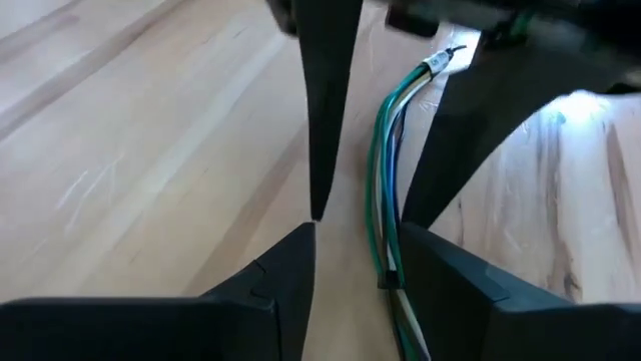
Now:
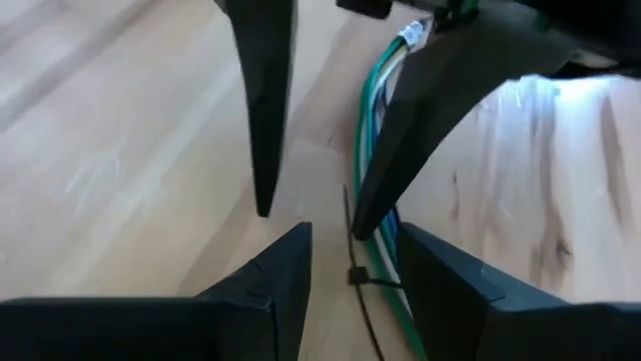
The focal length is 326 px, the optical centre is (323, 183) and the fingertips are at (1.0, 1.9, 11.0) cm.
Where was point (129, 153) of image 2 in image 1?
[132, 161]
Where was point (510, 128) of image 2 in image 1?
[515, 155]
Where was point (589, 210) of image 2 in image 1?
[597, 241]
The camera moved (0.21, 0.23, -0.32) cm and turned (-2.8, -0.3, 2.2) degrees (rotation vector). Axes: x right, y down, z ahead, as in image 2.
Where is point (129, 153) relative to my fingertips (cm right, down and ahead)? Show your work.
In image 1: (132, 161)
Lens distortion: small
With the camera's turn undone = (132, 161) rotated by (2.8, 0.3, -2.2) degrees = (133, 152)
Shift in x = 133 - 129 = 4 px, too small to triangulate
Depth ≈ 14.3 cm
Right of the camera = (x - centre x) · depth / focal length = (129 - 323) · 14.3 / 326 = -8.5 cm
Down from the camera = (y - centre y) · depth / focal length = (153 - 183) · 14.3 / 326 = -1.3 cm
Offset = (right, down, depth) - fingertips = (-8.5, -1.3, 14.3) - (1.0, 1.9, 11.0) = (-9.5, -3.2, 3.3) cm
Would the fingertips close on that exact spot? no
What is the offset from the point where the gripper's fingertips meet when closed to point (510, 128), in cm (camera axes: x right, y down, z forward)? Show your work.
In image 1: (515, 155)
Lens distortion: small
With the camera's turn undone = (515, 155) rotated by (2.8, 0.3, -2.2) degrees = (517, 131)
Shift in x = 517 - 510 = 7 px, too small to triangulate
Depth ≈ 17.3 cm
Right of the camera ≈ 10.1 cm
Down from the camera ≈ -2.9 cm
Offset = (right, down, depth) - fingertips = (10.1, -2.9, 17.3) - (1.0, 1.9, 11.0) = (9.1, -4.8, 6.3) cm
Would the fingertips close on that exact spot? no
